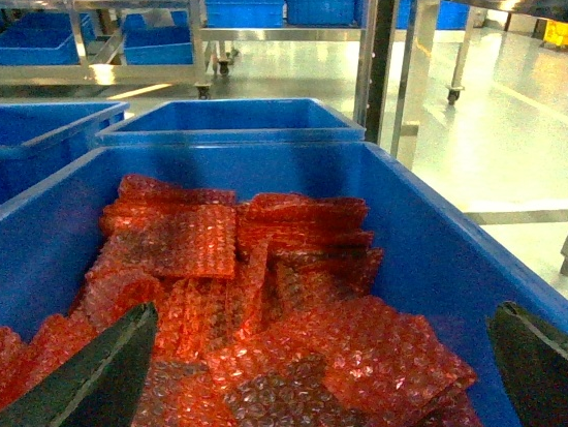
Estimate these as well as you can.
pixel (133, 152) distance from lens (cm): 51
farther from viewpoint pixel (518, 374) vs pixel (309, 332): pixel (309, 332)
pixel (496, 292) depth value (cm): 23
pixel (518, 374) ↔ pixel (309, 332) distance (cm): 20
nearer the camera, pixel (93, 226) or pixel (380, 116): pixel (93, 226)
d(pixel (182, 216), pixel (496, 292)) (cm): 32
